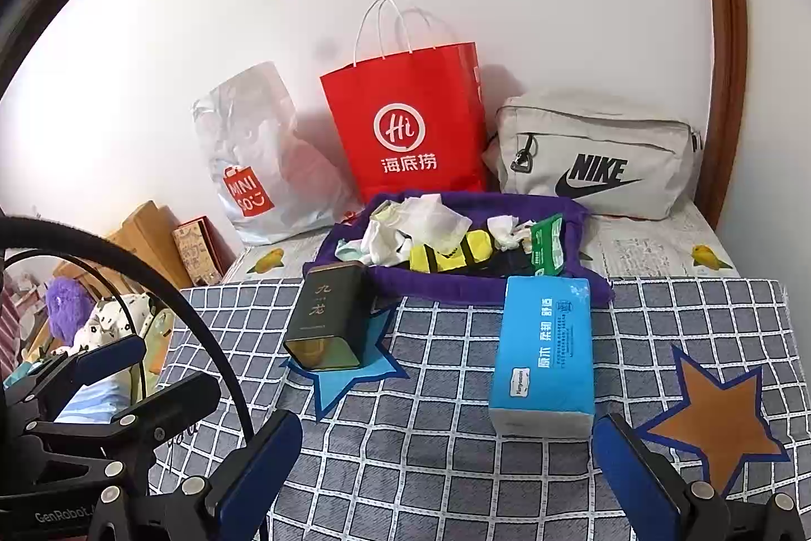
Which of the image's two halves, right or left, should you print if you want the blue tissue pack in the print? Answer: right
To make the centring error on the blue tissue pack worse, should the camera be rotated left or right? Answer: left
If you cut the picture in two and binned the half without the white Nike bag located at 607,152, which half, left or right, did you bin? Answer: left
